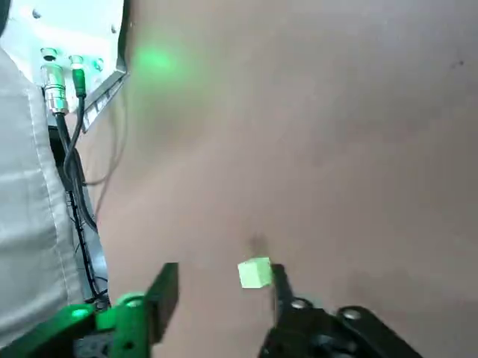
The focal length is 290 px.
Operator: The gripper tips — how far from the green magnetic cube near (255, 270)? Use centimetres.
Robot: Around 7.2 centimetres to the green magnetic cube near (255, 270).
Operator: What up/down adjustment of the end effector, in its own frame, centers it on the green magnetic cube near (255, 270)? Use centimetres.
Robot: The up/down move of the end effector in its own frame that lines it up with the green magnetic cube near (255, 270) is 2.5 centimetres down.
